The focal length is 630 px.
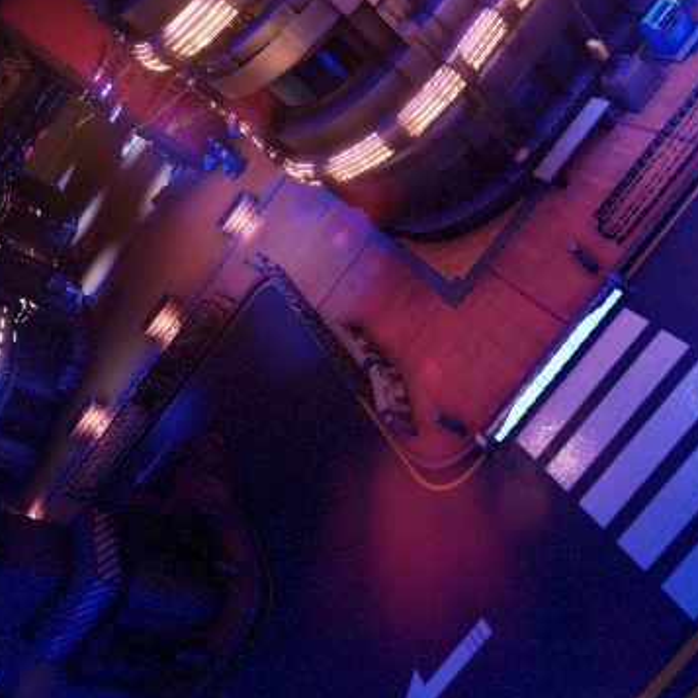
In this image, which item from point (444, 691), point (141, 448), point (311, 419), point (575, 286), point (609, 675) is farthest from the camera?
point (141, 448)

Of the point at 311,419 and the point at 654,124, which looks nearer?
the point at 654,124

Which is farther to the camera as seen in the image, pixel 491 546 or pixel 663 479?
pixel 491 546

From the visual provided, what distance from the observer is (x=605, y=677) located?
36.1 feet

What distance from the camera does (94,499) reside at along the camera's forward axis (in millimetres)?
28358

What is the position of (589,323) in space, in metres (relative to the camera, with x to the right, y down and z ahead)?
(5.40, -0.60, 13.73)

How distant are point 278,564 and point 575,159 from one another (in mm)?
13730

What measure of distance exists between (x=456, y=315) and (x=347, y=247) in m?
6.70

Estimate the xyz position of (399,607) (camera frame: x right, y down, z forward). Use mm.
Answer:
(1190, 5762, 14661)

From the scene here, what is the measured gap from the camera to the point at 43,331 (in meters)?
40.1

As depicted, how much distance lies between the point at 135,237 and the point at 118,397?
44.3 feet

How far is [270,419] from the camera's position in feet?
70.4

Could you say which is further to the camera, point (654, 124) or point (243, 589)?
point (243, 589)

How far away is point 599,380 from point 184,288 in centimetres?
2271

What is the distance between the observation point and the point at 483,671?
1263 centimetres

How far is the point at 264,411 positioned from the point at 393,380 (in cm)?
656

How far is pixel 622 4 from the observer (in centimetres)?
1545

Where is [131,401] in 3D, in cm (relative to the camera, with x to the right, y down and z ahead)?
(-905, 210, 2708)

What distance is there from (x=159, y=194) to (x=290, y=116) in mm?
24697

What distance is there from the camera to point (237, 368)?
80.3 ft

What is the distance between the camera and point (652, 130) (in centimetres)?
1446

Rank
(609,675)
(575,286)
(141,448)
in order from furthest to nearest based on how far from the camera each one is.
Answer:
(141,448)
(575,286)
(609,675)

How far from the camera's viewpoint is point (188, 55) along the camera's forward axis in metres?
13.0
